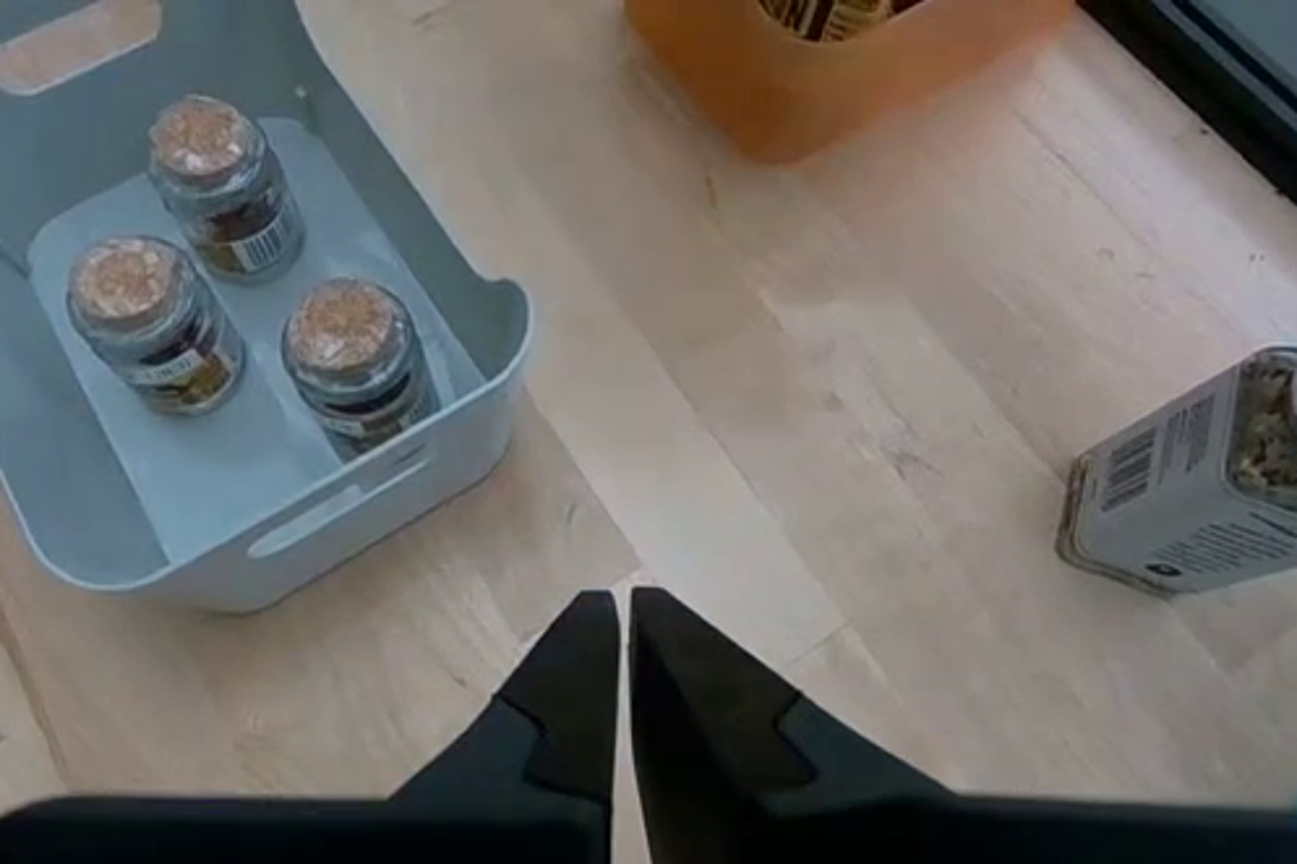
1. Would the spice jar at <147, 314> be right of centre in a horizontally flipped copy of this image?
yes
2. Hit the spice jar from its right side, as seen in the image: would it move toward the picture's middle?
no
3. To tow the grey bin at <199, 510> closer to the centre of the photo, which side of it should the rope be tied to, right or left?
right
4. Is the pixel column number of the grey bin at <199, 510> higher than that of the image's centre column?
no
